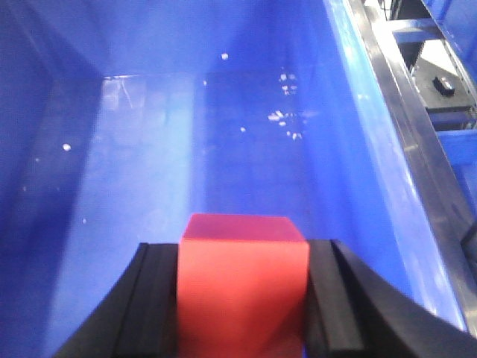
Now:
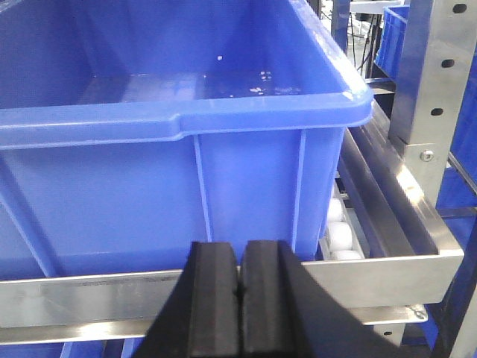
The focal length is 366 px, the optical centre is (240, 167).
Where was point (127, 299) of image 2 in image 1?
out of view
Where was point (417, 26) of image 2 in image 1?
out of view
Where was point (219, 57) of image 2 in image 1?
[224, 56]
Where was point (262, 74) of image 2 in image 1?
[283, 79]
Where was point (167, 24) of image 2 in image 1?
[149, 16]
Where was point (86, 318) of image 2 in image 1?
out of view
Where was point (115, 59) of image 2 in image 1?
[81, 59]
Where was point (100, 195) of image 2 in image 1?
out of view
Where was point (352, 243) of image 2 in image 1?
out of view
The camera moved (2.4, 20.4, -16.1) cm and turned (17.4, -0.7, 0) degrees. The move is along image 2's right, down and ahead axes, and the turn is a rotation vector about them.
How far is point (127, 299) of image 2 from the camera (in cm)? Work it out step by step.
Match in image 1: out of view, so can't triangulate
Estimated depth: about 31.4 cm
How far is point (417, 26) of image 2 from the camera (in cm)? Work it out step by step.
Match in image 1: out of view, so can't triangulate
Estimated depth: about 36.2 cm
